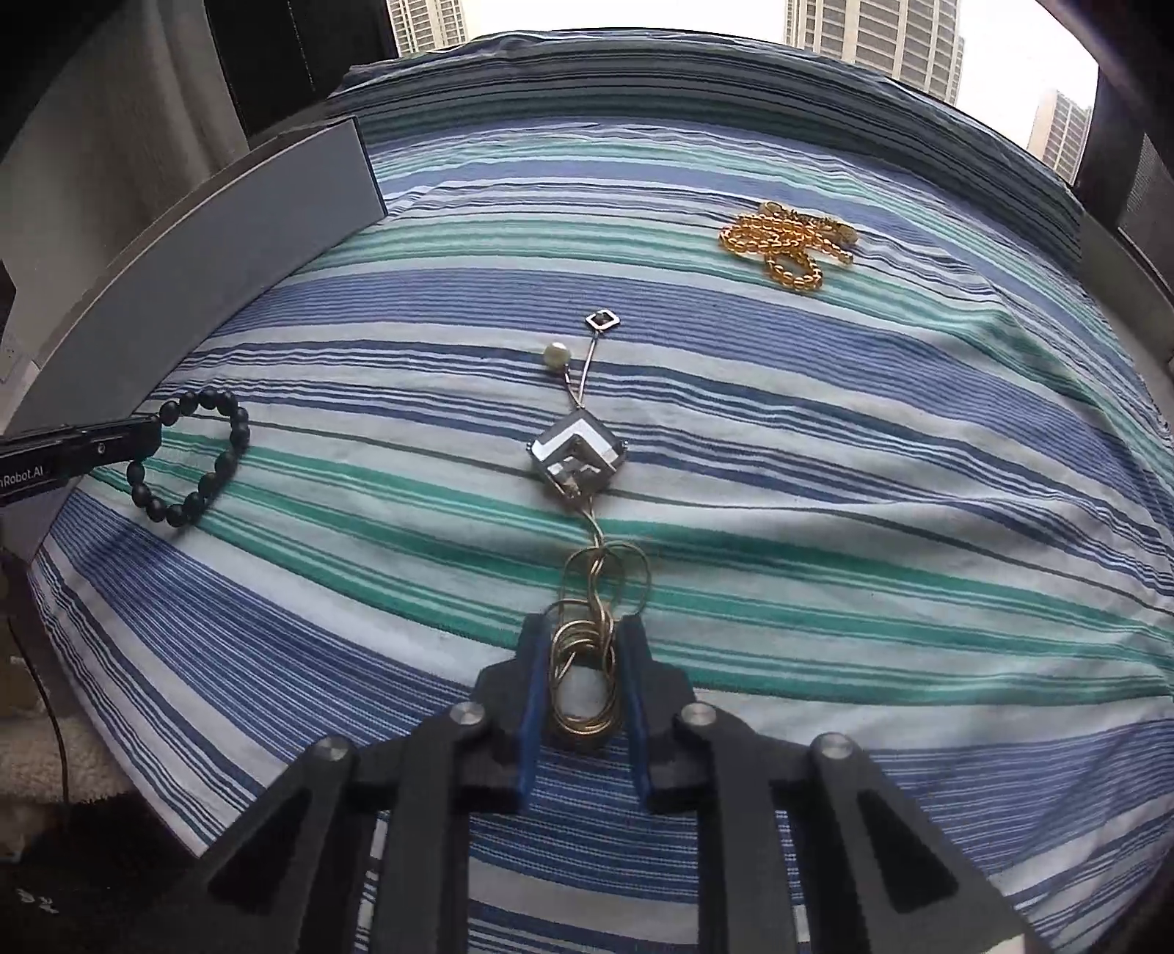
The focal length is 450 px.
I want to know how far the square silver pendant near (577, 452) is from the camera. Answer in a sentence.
The distance from the camera to the square silver pendant near (577, 452) is 15.1 cm.
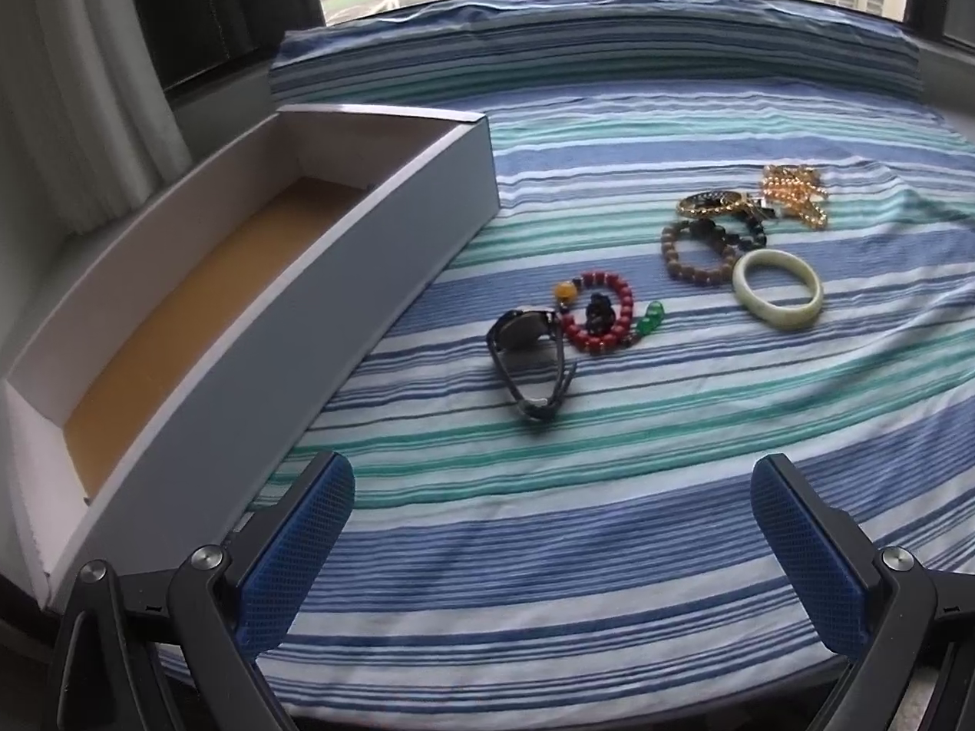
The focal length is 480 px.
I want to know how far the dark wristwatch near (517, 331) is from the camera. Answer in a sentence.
The distance from the camera to the dark wristwatch near (517, 331) is 31.6 cm.
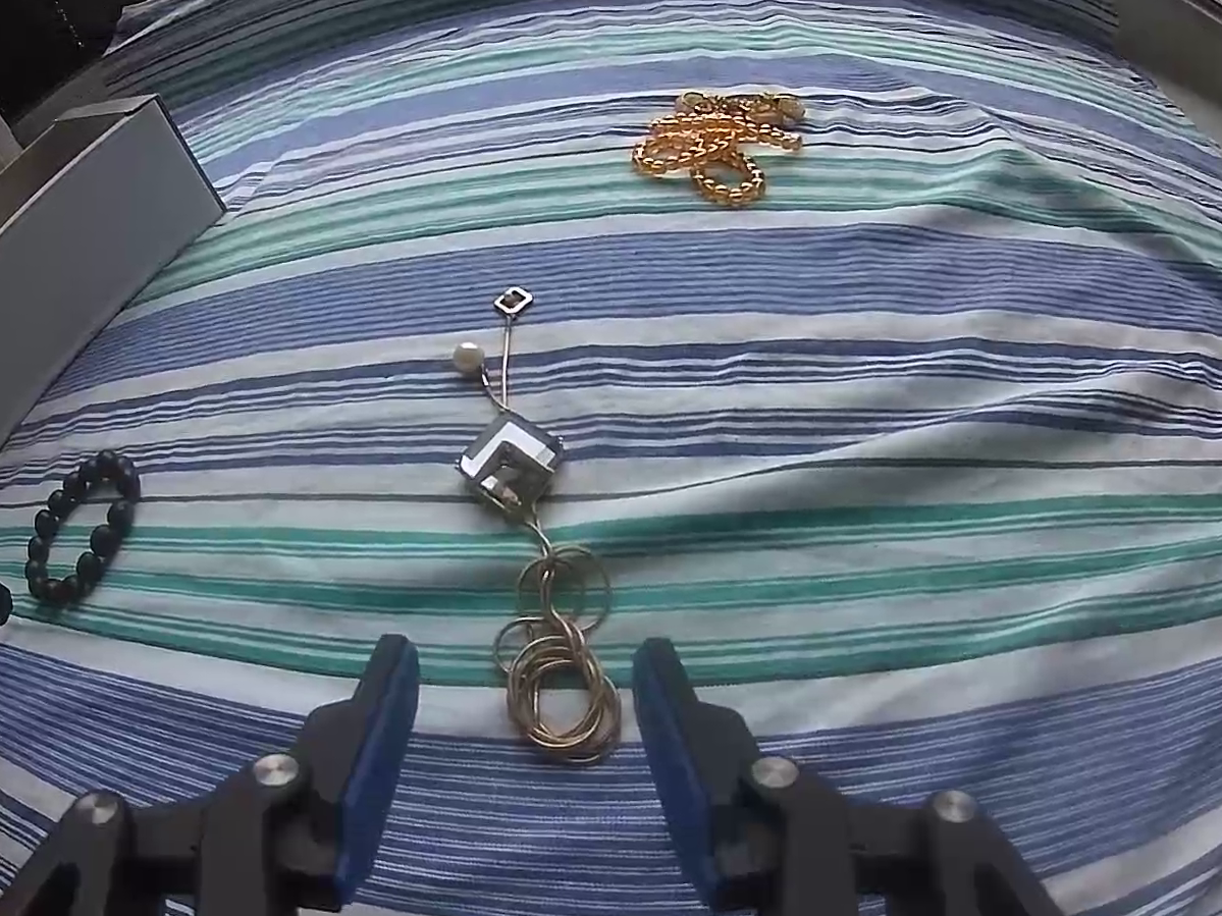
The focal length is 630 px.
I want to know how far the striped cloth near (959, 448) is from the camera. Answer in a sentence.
The distance from the camera to the striped cloth near (959, 448) is 16.2 cm.
